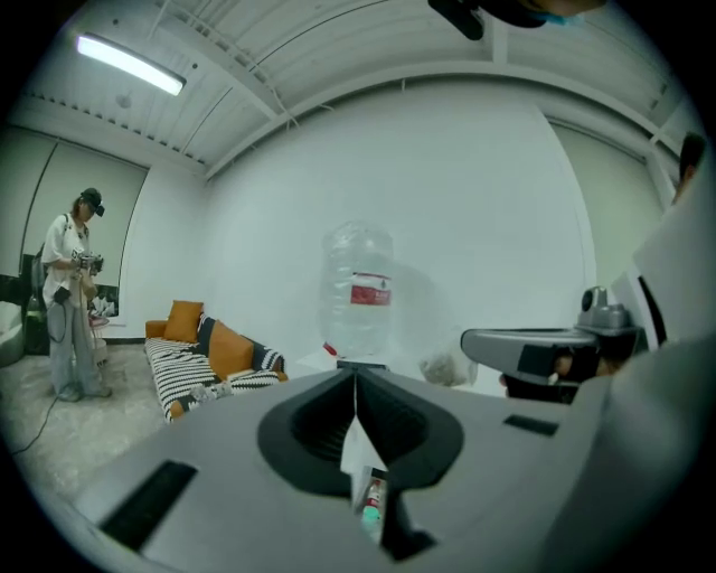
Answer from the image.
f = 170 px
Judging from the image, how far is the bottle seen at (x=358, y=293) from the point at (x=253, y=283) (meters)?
1.072 meters
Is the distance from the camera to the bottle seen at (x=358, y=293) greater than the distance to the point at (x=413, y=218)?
no
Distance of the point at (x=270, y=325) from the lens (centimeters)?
108.4 centimeters
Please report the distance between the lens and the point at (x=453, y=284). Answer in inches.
25.8 inches
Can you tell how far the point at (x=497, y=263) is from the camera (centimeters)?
58.9 centimeters
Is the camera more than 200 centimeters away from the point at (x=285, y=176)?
no
